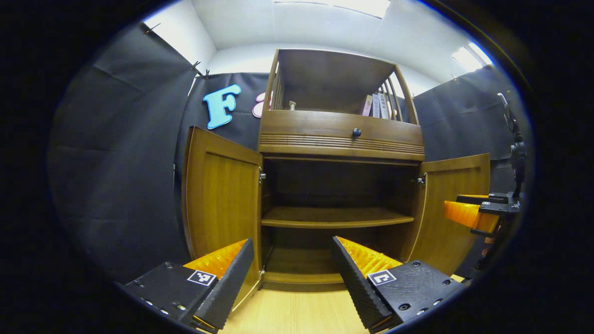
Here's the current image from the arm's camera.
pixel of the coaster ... no coaster in view
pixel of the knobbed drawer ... (357, 133)
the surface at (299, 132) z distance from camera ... 417 millimeters
